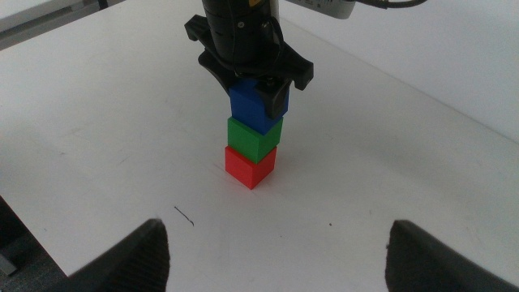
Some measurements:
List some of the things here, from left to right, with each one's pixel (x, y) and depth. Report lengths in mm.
1. green cube: [248, 142]; 438 mm
2. red cube: [249, 173]; 475 mm

